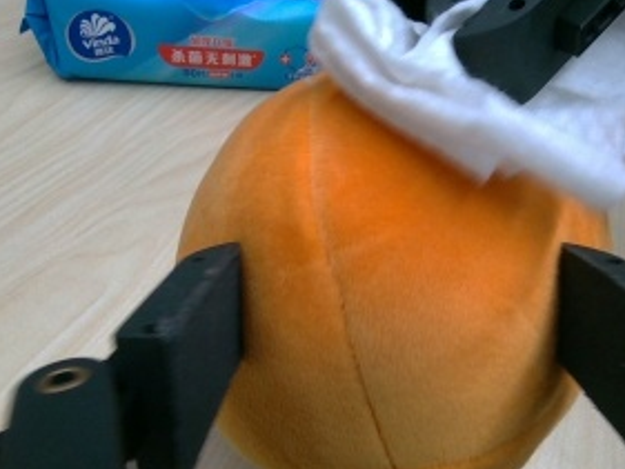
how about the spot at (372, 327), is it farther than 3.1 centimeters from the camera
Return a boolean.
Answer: true
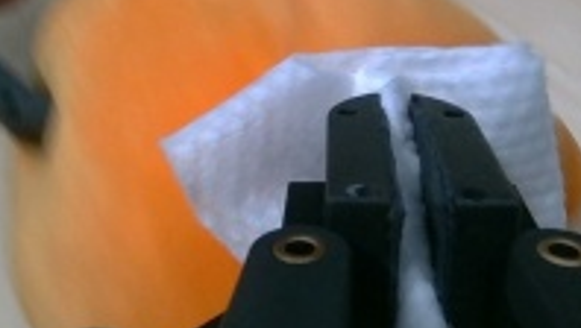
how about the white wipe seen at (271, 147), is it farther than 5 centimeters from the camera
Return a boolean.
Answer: true
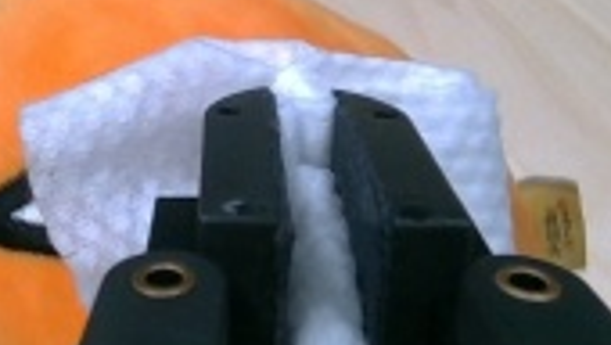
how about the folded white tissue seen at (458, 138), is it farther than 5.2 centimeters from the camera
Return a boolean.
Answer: true
